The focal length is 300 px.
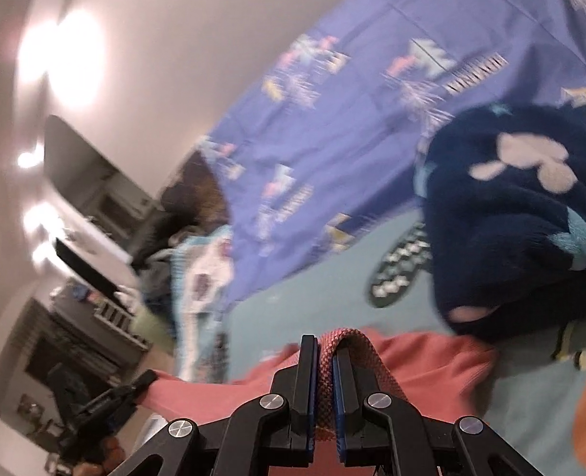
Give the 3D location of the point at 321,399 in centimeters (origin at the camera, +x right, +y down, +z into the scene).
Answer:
(1.0, 5.9, 9.7)

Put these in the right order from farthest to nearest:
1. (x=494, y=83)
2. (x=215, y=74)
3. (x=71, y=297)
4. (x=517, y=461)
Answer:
(x=71, y=297), (x=215, y=74), (x=494, y=83), (x=517, y=461)

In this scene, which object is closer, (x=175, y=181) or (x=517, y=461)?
(x=517, y=461)

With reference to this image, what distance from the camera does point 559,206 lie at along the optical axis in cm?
12.4

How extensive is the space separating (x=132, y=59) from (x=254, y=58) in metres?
0.681

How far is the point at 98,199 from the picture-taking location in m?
3.205

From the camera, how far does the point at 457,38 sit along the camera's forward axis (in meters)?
0.520

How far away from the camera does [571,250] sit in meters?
0.113

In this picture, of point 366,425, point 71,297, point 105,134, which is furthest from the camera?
point 71,297

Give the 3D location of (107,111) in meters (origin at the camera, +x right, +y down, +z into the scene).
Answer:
(-1.107, -0.771, 1.383)

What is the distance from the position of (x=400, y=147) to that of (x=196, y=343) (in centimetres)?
92.1

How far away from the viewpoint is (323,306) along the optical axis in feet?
1.302

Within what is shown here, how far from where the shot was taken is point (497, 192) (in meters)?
0.168

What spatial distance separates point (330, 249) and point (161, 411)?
1.472 ft

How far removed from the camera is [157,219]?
4.326ft

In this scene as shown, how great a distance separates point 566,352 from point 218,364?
692 mm

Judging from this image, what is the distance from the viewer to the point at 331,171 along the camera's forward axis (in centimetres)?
72.9

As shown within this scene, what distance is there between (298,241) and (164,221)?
851 millimetres

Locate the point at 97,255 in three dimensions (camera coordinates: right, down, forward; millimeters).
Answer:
(-2136, 129, 2714)

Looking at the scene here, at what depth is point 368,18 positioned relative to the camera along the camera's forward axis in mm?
703

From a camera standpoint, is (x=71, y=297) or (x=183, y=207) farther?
(x=71, y=297)

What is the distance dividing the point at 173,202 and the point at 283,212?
29.82 inches

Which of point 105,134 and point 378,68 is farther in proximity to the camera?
point 105,134
